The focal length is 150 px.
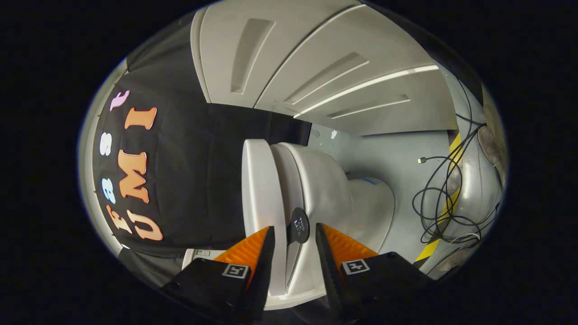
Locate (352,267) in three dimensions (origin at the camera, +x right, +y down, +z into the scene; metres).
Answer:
(0.034, 0.064, 0.061)

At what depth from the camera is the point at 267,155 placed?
0.204 metres

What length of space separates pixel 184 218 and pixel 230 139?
73.0 centimetres

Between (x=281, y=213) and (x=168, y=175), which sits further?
(x=168, y=175)

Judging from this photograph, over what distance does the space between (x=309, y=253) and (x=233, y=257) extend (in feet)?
0.406

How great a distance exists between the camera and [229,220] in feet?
3.138

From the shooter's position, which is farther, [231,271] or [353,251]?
[353,251]

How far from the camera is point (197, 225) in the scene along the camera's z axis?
0.844 m

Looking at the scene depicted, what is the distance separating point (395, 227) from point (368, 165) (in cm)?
26.1

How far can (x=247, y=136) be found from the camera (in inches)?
33.46

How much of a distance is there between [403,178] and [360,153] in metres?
0.206

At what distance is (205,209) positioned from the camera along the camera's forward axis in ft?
2.778

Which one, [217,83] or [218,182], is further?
[218,182]

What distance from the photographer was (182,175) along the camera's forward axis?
0.719 m

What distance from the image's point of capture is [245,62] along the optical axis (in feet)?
0.398

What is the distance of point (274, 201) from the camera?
0.168m

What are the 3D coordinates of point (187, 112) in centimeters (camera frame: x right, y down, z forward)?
(-61.4, -37.5, 63.8)
